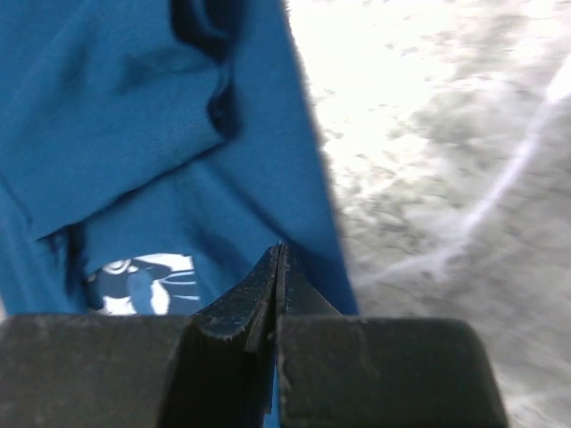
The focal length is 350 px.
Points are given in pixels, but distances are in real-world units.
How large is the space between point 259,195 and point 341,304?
0.058 metres

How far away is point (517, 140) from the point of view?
114 mm

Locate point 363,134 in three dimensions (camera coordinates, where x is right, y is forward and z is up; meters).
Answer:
(0.027, 0.131, 0.029)

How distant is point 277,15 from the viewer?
0.420ft

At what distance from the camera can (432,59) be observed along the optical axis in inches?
4.59

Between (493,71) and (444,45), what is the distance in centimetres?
1.8

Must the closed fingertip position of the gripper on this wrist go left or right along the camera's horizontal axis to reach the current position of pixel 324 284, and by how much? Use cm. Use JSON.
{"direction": "right", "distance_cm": 1.9}

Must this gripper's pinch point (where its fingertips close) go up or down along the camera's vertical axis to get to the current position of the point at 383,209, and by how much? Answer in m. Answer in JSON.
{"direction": "up", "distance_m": 0.020}

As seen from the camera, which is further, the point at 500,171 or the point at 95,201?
the point at 95,201

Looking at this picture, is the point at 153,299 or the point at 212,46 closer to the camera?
the point at 212,46

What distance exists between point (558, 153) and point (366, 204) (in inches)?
2.52

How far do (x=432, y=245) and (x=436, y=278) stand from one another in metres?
0.014

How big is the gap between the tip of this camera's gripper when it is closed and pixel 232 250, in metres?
0.023

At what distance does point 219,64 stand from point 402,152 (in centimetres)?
7.6

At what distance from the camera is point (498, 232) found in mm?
123

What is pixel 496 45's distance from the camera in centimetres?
10.9

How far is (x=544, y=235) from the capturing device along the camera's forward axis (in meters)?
0.118

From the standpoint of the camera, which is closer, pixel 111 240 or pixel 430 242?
pixel 430 242

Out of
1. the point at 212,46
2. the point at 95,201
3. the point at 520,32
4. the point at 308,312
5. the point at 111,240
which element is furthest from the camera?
the point at 111,240

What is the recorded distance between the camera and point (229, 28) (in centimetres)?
13.1

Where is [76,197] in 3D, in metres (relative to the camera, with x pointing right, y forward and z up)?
(-0.103, 0.165, 0.007)

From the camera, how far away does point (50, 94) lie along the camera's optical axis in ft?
0.497

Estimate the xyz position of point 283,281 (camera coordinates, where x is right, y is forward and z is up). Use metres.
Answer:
(-0.003, 0.104, -0.020)

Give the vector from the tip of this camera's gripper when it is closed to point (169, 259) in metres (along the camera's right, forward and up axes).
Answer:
(-0.058, 0.030, -0.006)

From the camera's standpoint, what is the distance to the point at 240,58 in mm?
134

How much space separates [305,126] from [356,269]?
6.2 cm

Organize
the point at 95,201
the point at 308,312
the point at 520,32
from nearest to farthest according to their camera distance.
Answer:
the point at 308,312 → the point at 520,32 → the point at 95,201
